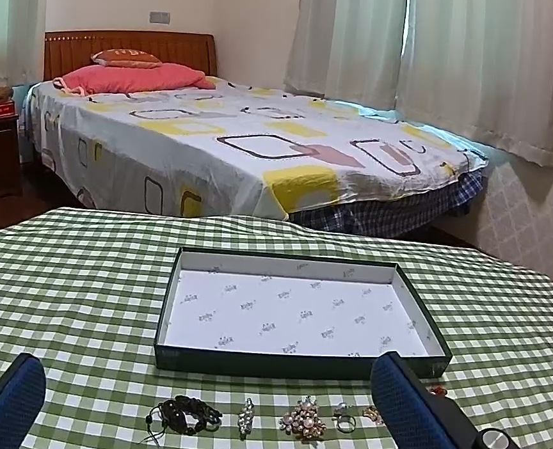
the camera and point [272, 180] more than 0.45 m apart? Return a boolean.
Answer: true
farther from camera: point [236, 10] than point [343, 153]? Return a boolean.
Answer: true
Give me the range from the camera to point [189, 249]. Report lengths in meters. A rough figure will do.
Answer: 0.55 m
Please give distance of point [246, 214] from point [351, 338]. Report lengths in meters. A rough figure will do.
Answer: 0.40 m
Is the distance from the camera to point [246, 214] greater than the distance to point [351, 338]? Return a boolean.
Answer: true
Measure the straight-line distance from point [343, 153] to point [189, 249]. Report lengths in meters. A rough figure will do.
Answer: 0.72 m
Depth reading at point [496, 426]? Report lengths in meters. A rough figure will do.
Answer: 0.34 m
